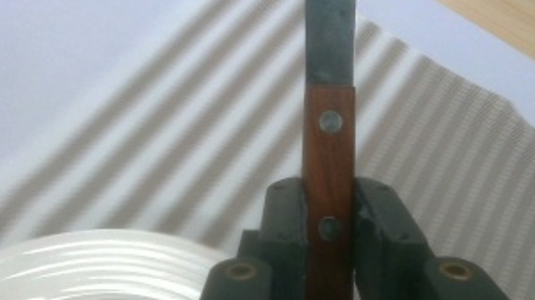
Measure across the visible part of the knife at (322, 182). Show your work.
True size ≈ 1.2 cm
Opposite edges: (303, 182), (354, 183)
Apparent size = √((354 - 303)² + (183 - 182)²) = 51 px
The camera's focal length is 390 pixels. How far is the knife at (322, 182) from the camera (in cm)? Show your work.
Distance from the camera = focal length × true size / apparent size = 390 × 1.2 / 51 = 9.2 cm
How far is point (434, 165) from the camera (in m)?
0.24
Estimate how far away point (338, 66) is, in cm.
8.7
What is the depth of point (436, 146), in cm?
25.0
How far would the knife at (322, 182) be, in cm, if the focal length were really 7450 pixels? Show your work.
Distance from the camera = focal length × true size / apparent size = 7450 × 1.2 / 51 = 175.3 cm
